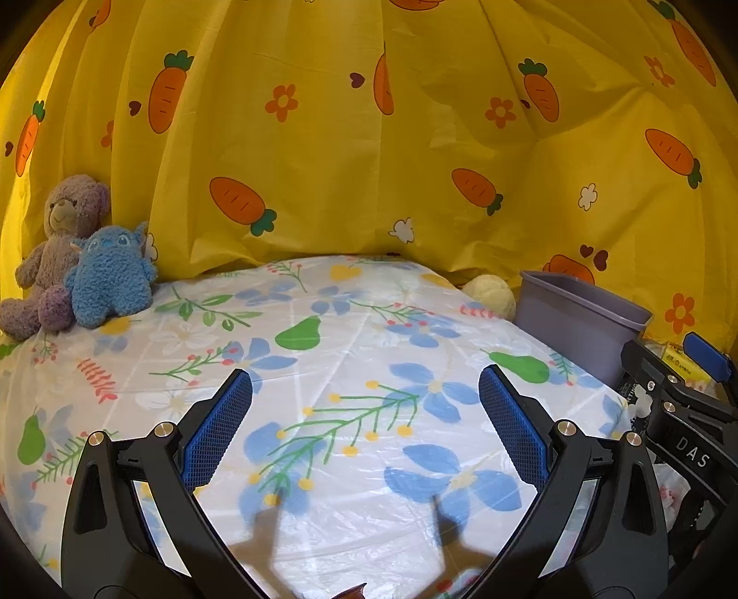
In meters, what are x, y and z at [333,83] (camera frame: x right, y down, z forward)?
(-0.058, -0.381, 0.402)

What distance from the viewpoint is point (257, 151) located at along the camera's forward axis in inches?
19.25

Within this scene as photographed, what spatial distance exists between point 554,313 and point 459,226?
0.389m

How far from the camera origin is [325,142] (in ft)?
1.528

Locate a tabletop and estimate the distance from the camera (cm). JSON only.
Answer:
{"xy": [351, 332], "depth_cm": 37.6}

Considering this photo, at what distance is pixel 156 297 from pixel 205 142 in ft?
1.002

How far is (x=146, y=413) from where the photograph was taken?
0.197 meters

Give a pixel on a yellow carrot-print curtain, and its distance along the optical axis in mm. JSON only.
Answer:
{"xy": [369, 161], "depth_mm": 476}

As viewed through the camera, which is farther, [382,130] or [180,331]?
[382,130]

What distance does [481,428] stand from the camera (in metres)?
0.223

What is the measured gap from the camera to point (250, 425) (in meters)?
0.216

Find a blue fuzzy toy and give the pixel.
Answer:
(111, 277)

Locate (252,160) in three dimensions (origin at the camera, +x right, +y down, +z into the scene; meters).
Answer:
(-0.229, -0.272, 0.493)

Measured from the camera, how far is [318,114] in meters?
0.442

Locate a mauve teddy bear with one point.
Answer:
(56,244)

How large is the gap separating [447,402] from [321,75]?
1.818 feet

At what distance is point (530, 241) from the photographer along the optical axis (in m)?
0.667

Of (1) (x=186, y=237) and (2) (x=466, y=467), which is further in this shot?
(1) (x=186, y=237)

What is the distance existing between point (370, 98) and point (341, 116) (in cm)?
6.2

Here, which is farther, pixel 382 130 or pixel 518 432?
pixel 382 130

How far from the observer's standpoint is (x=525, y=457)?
6.5cm
